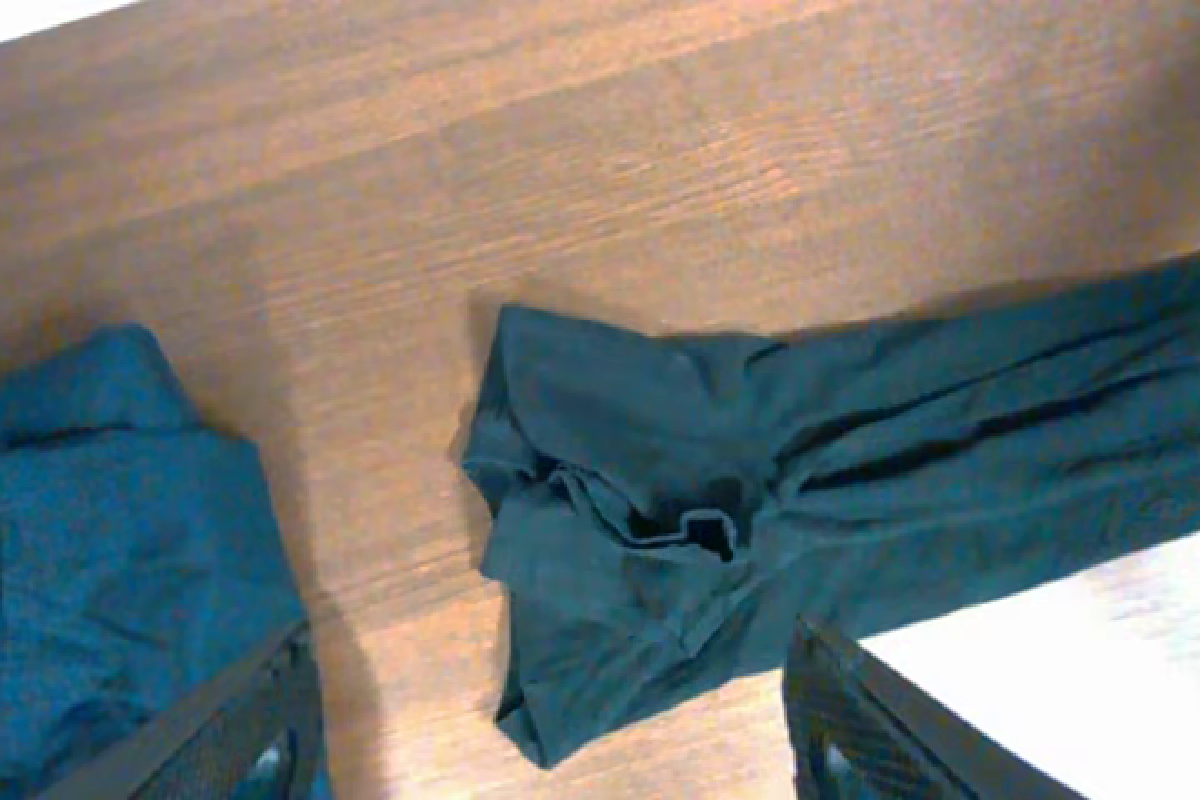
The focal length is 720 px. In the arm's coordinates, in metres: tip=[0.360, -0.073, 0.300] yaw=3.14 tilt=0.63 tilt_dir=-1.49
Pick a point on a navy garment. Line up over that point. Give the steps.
Navy garment: pixel (70, 581)
Going straight down, the gripper lands at: (587, 559)
Offset right in the picture ≈ -0.268 m
Offset up in the picture ≈ -0.014 m
Picture right, in the arm's axes = (cos(yaw), sin(yaw)) = (cos(3.14), sin(3.14)) = (-1.000, 0.002)
Picture up, in the arm's axes = (-sin(yaw), cos(yaw)) = (-0.002, -1.000)
Move = offset right × picture right + offset up × picture up = -0.268 × (-1.000, 0.002) + (-0.014) × (-0.002, -1.000) = (0.268, 0.013) m
Goal = tip + move = (0.360, -0.073) + (0.268, 0.013) = (0.628, -0.060) m
Length of the move = √(0.268² + 0.013²) = 0.268 m
Lined up already (within 0.02 m)? 0.268 ≥ 0.02, so no
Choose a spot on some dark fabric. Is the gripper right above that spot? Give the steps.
Dark fabric: pixel (878, 474)
Going straight down, the gripper lands at: (587, 559)
Offset right in the picture ≈ 0.157 m
Offset up in the picture ≈ 0.045 m
Picture right, in the arm's axes = (cos(yaw), sin(yaw)) = (cos(3.14), sin(3.14)) = (-1.000, 0.002)
Picture up, in the arm's axes = (-sin(yaw), cos(yaw)) = (-0.002, -1.000)
Move = offset right × picture right + offset up × picture up = 0.157 × (-1.000, 0.002) + 0.045 × (-0.002, -1.000) = (-0.157, -0.045) m
Goal = tip + move = (0.360, -0.073) + (-0.157, -0.045) = (0.203, -0.118) m
Length of the move = √((-0.157)² + (-0.045)²) = 0.163 m
Lined up (within 0.02 m)? 0.163 ≥ 0.02, so no
